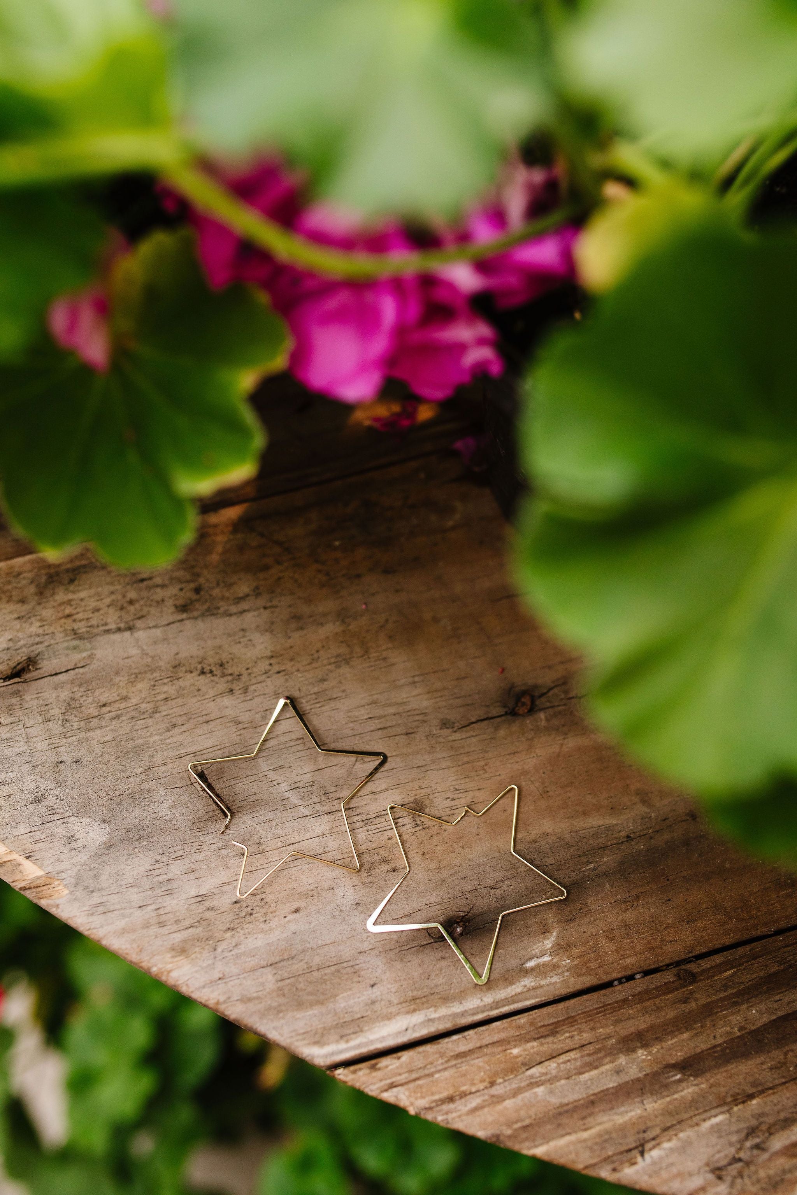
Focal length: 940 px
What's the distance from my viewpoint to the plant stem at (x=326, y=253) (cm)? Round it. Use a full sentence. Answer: The plant stem at (x=326, y=253) appears at a camera distance of 20 cm.
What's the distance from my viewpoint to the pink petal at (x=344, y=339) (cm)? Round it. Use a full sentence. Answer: The pink petal at (x=344, y=339) appears at a camera distance of 24 cm.
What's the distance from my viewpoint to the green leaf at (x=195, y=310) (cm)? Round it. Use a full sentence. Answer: The green leaf at (x=195, y=310) appears at a camera distance of 25 cm.
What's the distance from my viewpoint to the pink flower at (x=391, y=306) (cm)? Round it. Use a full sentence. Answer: The pink flower at (x=391, y=306) appears at a camera distance of 23 cm.
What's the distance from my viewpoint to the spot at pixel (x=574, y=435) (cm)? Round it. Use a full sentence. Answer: The spot at pixel (x=574, y=435) appears at a camera distance of 21 cm.
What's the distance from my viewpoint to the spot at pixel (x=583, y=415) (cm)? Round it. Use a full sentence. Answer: The spot at pixel (x=583, y=415) appears at a camera distance of 21 cm.
